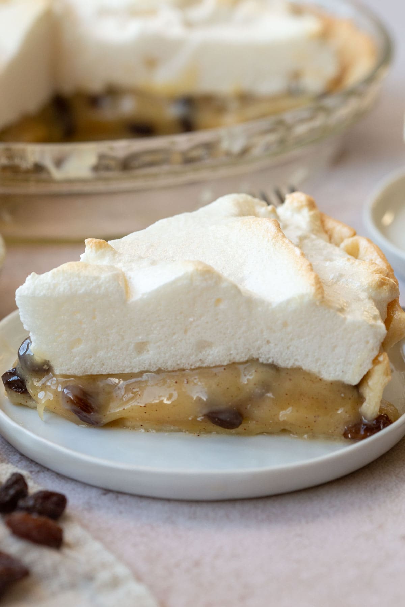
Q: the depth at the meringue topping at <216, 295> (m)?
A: 0.342 m
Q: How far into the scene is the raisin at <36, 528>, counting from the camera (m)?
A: 0.314 m
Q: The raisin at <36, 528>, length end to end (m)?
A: 0.017 m
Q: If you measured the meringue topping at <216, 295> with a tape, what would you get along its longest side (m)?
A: 0.115 m
